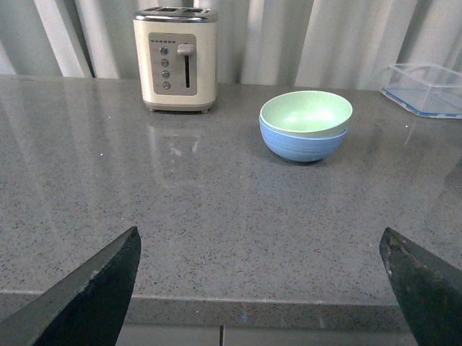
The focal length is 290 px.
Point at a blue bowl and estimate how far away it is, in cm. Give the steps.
Position in the image: (302, 149)
Edge pixels: (262, 137), (337, 146)
Size in pixels = √((337 − 262)² + (146 − 137)²) = 76 px
Actual size ≈ 10.9 cm
Depth = focal length × actual size ÷ size in pixels = 290 × 10.9 ÷ 76 = 41.6 cm
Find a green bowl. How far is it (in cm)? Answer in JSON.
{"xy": [313, 114], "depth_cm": 48.3}
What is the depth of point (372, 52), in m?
0.745
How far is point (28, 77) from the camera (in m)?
0.793
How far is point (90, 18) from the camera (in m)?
0.719
